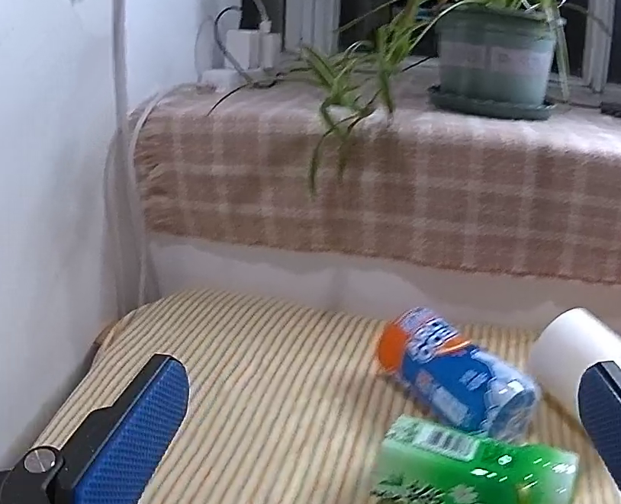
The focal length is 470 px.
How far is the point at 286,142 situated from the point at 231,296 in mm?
186

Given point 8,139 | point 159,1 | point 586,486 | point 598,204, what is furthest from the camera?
point 159,1

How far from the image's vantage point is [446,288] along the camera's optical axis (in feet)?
1.456

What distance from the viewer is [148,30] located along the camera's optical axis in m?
0.468

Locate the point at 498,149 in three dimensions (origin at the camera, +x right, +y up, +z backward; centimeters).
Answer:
(16.1, 8.9, -37.7)

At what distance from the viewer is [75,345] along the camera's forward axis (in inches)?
17.35

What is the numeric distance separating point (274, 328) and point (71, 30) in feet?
1.150

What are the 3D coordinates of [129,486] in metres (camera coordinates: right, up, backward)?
(-0.039, -0.048, -0.083)

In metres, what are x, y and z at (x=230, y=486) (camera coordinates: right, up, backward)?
(-0.059, -0.158, -0.287)

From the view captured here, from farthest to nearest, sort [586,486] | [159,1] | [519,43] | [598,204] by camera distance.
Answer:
[159,1] → [519,43] → [598,204] → [586,486]

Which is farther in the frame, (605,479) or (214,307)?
(214,307)

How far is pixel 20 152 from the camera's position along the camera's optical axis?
343 mm

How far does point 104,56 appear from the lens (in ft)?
1.382

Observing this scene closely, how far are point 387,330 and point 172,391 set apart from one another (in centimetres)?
27.8

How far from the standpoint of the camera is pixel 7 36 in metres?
0.295

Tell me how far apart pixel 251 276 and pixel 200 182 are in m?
0.113

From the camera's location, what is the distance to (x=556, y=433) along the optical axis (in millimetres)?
309

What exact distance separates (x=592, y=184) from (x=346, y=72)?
0.787ft

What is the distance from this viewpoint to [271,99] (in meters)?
0.511

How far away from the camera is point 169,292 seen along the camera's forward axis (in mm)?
536

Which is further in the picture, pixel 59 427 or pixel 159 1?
pixel 159 1

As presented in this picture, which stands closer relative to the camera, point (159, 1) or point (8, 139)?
point (8, 139)

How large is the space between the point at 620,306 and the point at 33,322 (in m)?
0.572
